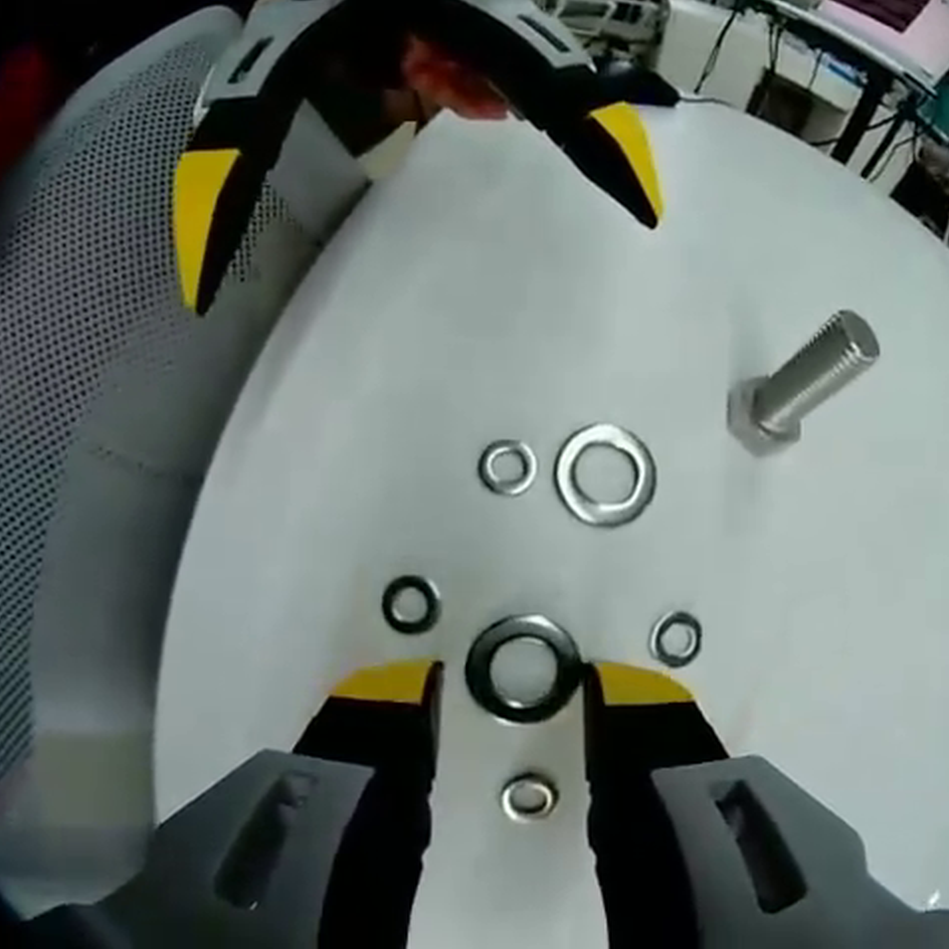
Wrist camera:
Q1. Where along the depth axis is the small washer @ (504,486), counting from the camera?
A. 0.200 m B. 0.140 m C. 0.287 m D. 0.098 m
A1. B. 0.140 m

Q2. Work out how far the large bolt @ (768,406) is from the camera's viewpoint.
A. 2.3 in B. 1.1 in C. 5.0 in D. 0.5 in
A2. C. 5.0 in

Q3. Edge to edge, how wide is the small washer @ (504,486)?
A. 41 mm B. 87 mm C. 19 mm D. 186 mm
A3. C. 19 mm

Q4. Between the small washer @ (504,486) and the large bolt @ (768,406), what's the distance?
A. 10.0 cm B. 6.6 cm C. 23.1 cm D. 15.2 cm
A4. A. 10.0 cm

